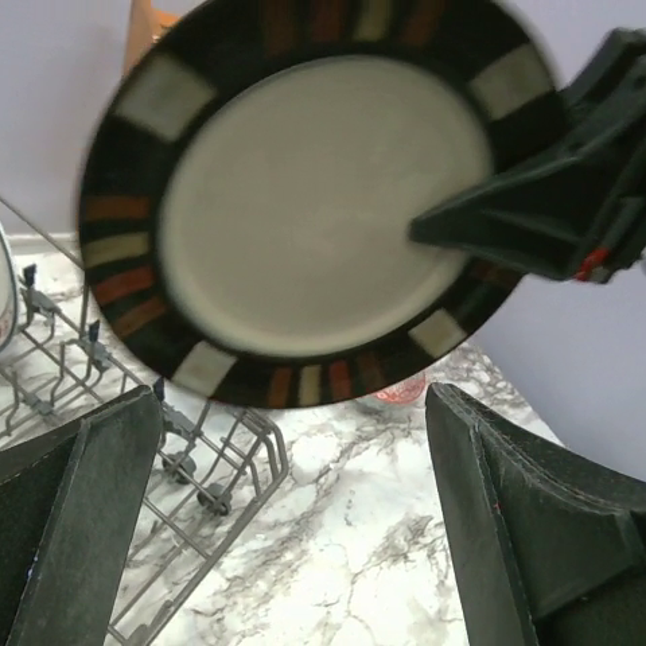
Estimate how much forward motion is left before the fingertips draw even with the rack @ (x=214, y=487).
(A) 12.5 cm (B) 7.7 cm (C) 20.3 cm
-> (A) 12.5 cm
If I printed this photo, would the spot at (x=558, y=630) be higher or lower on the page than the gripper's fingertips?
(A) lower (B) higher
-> (A) lower
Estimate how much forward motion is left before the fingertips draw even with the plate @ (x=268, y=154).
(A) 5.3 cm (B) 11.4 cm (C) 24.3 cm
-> (B) 11.4 cm
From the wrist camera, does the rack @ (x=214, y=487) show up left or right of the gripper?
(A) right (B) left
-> (B) left
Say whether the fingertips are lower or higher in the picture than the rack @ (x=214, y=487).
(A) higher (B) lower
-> (A) higher
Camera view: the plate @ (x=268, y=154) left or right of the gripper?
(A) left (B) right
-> (A) left
